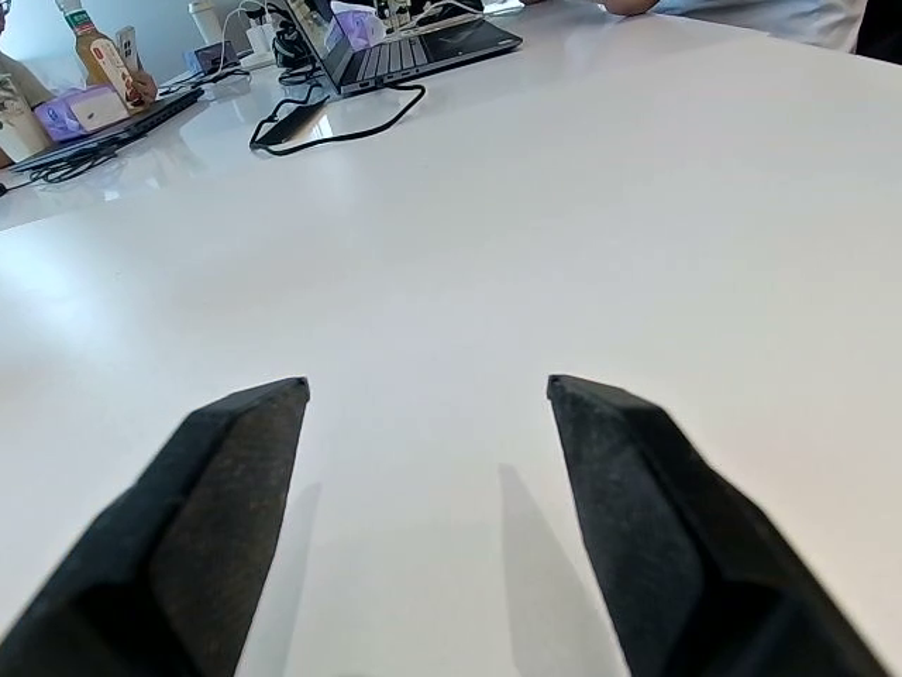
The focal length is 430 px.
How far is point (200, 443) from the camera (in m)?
0.07
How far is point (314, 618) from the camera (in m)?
0.10
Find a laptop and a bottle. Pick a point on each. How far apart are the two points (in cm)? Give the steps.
Laptop: pixel (130, 130), depth: about 67.8 cm
Bottle: pixel (102, 57), depth: about 73.4 cm
Offset across the image: about 19.2 cm
Depth offset = 73.4 - 67.8 = 5.6 cm
Straight-line distance = sqrt(offset across the image^2 + depth offset^2) = sqrt(19.2^2 + 5.6^2) = 20.0 cm
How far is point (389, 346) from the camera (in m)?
0.18
